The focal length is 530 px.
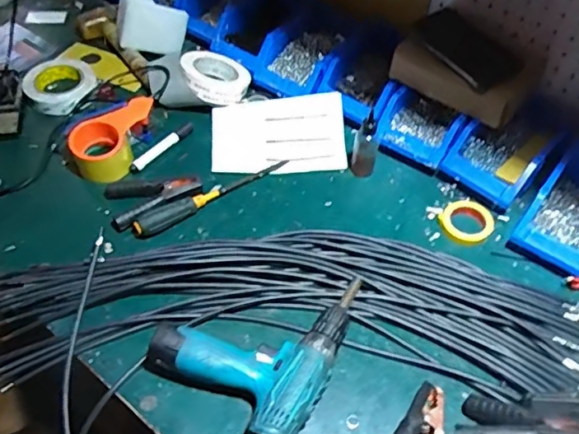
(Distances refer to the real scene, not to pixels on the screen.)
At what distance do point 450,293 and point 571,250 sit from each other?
0.575 ft

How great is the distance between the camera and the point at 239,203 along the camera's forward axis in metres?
0.79

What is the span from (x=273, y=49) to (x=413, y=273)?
467 millimetres

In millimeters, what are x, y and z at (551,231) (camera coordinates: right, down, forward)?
(353, 21, 740)

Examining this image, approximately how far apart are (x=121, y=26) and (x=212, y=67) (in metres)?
0.19

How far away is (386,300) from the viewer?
2.241 feet

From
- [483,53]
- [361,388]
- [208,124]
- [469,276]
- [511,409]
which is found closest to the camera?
[511,409]

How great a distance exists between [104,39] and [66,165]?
0.31 m

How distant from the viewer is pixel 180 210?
2.482ft

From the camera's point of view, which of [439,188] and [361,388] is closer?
[361,388]

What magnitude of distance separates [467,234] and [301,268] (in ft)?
0.80

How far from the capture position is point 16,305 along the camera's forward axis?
25.51 inches

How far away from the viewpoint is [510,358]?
64.0 cm

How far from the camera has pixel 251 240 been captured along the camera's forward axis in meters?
0.73

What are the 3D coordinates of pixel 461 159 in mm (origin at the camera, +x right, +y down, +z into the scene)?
(252, -83, 810)

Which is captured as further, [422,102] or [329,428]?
[422,102]

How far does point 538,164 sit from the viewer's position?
0.76 m

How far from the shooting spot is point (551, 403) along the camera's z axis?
56.4 cm

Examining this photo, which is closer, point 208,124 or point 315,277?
point 315,277

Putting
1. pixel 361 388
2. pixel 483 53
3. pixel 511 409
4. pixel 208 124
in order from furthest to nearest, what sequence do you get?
pixel 208 124
pixel 483 53
pixel 361 388
pixel 511 409

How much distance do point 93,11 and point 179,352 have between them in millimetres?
710

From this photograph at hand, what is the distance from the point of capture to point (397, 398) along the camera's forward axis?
2.016 ft

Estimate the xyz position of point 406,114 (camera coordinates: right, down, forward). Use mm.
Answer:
(187, -162, 889)
